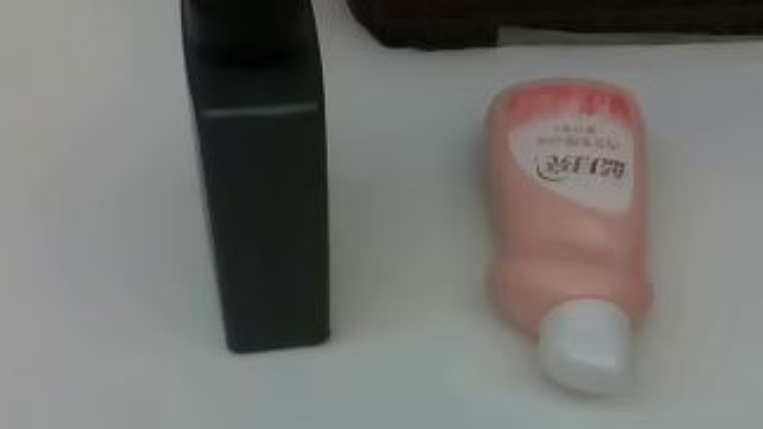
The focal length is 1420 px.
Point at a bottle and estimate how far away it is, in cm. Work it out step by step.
Location: (246, 5)
Edge pixels: (195, 107), (323, 93)
Span in pixels = sqrt((323 - 195)**2 + (107 - 93)**2) = 129 px
Physical span ~ 3.3 cm
Distance from the camera = focal length * physical span / span in pixels = 1420 * 3.3 / 129 = 36.3 cm
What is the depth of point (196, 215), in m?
0.478
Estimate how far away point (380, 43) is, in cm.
53.1
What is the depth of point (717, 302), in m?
0.472
